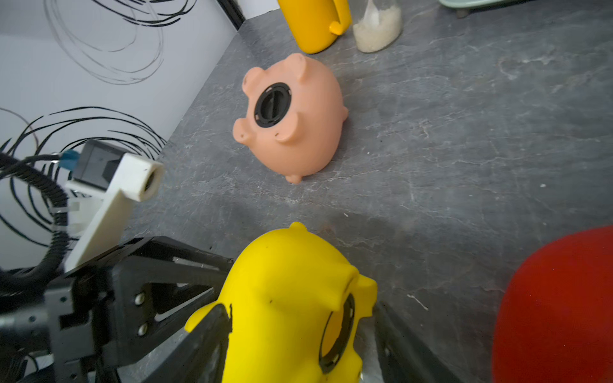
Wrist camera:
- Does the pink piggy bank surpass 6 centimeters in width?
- yes
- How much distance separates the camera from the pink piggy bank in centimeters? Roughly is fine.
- approximately 18 centimeters
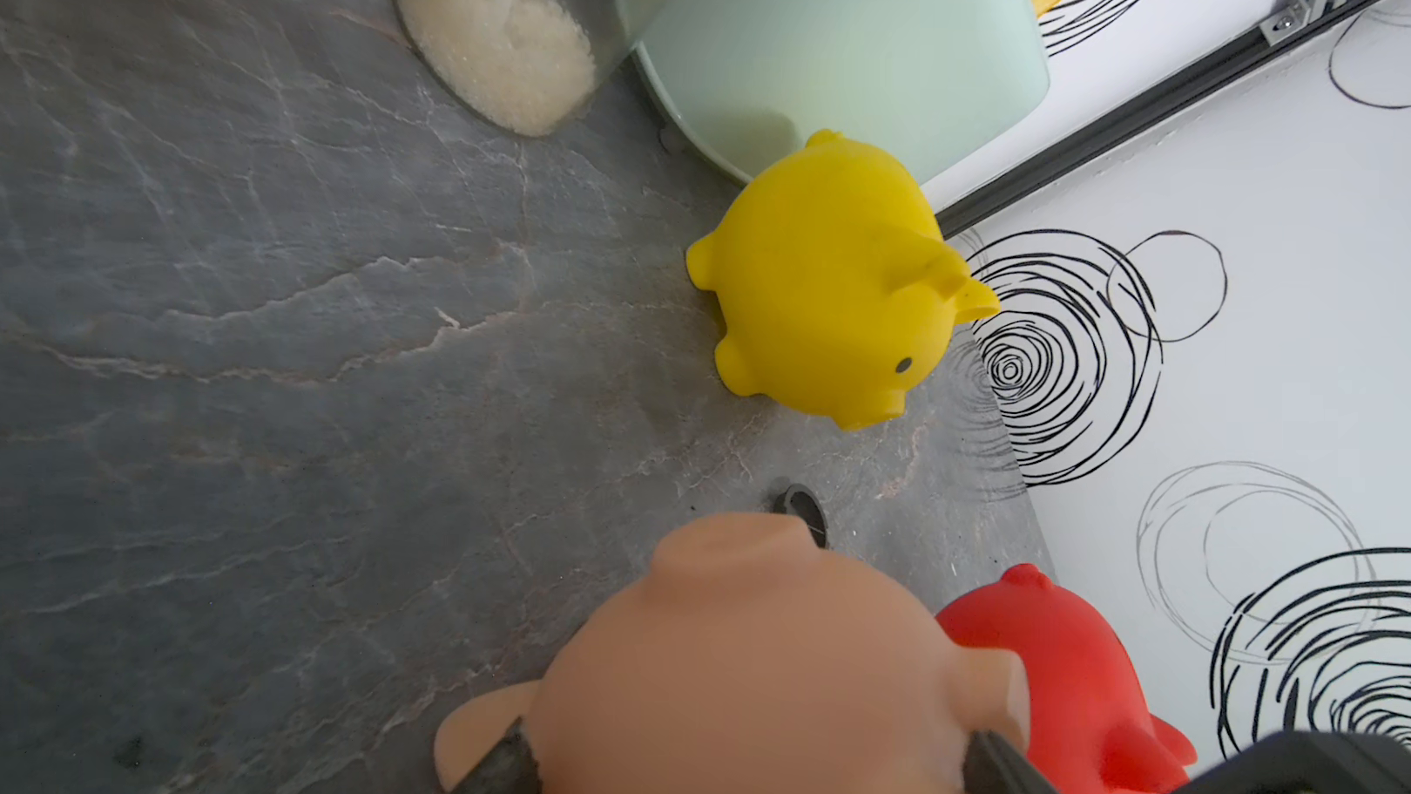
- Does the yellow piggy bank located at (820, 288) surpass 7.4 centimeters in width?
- yes
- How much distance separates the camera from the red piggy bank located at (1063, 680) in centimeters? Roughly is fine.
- approximately 26 centimeters
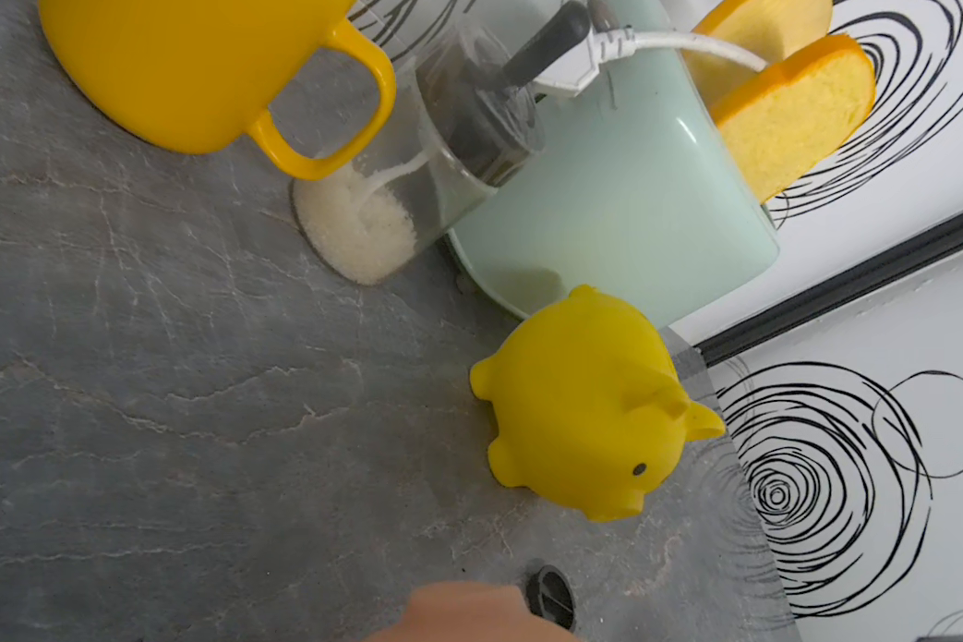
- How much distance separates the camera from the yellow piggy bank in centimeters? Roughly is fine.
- approximately 31 centimeters
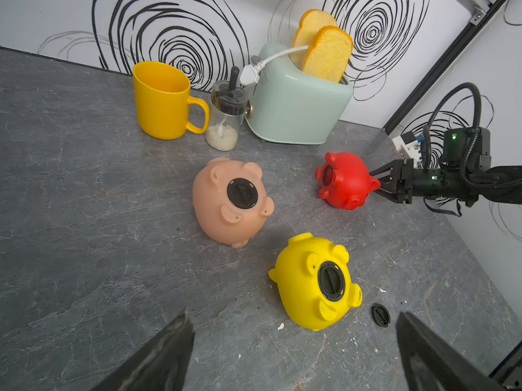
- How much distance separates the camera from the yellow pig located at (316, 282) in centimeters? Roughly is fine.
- approximately 27 centimeters
